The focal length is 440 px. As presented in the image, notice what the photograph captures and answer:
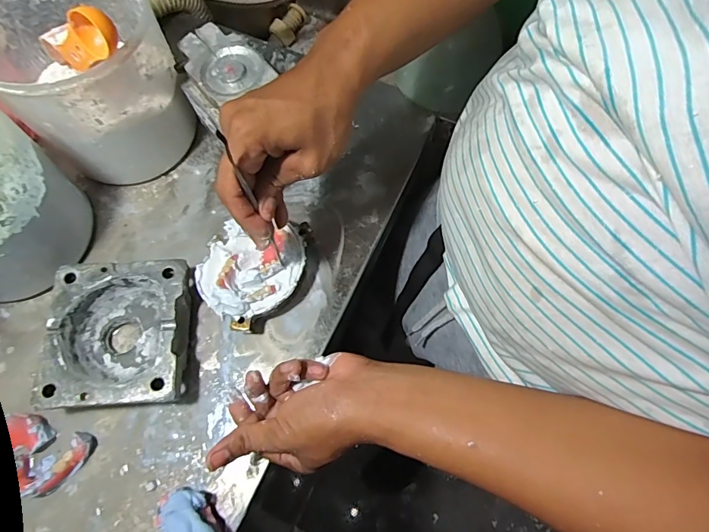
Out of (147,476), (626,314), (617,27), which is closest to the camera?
(617,27)

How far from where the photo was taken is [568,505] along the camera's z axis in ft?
0.831

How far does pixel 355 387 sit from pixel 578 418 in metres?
0.147

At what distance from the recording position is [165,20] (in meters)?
0.550

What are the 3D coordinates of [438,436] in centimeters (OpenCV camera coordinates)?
(5.6, 11.3, 28.9)

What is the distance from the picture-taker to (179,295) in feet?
1.298

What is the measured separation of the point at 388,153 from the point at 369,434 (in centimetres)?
30.9

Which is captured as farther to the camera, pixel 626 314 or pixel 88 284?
pixel 88 284

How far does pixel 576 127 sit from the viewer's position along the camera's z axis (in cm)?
23.3

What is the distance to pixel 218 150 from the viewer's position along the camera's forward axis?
496mm

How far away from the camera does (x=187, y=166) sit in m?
0.488

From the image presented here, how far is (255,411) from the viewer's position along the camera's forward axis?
358 mm

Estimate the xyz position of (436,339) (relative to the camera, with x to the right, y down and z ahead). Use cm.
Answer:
(8.2, 7.4, 43.6)

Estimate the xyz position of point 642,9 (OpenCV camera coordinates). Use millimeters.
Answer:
(136, -121, 206)

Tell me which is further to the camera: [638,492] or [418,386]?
[418,386]

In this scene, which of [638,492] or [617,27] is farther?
[638,492]

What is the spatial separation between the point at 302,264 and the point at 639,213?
0.901 ft

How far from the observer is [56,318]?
1.249 feet

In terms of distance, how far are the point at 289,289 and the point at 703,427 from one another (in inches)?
12.25

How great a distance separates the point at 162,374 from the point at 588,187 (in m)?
0.344

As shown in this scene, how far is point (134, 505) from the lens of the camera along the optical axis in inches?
14.29

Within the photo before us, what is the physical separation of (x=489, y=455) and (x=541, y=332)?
85 mm

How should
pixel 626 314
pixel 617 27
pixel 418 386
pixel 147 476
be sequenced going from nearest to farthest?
pixel 617 27, pixel 626 314, pixel 418 386, pixel 147 476
